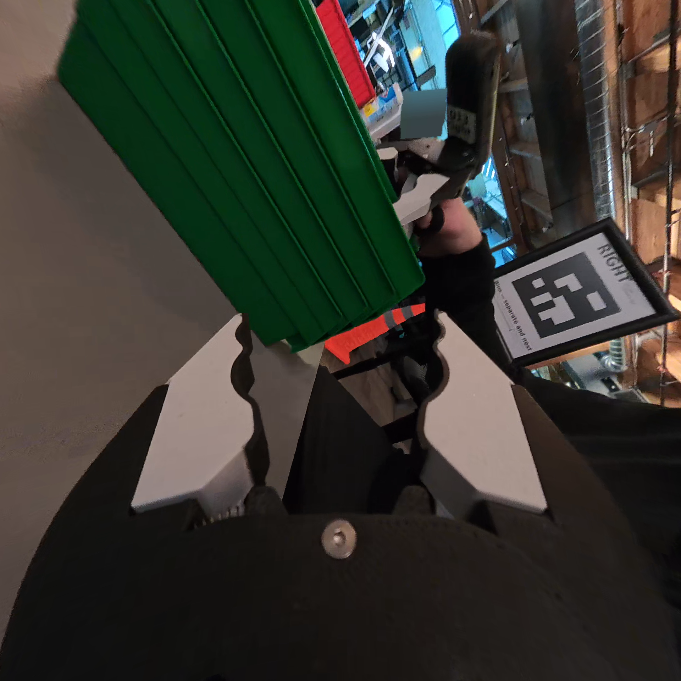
Q1. Please estimate how far the spot at 16,233 lies from the spot at 360,293. (in inches)
A1. 8.7

Q2. Where along the depth axis is the spot at 182,413, counting from the camera (inches)?
A2. 3.1

Q3. Which one is less deep in the scene, the spot at 16,233 or the spot at 105,145?
A3. spot at 16,233

Q4. Check if the spot at 360,293 is closer to camera than the spot at 585,25. Reply YES or NO.
A4. YES

Q5. Estimate the real-world distance between the spot at 182,413 and the spot at 585,25. (in inches)
A5. 170.7

Q6. Is the spot at 385,386 at a shallower depth than the spot at 341,20? Reply YES or NO.
A6. NO

Q7. Let me check the distance from the spot at 105,145 to the spot at 341,20. (in inches)
A7. 66.0

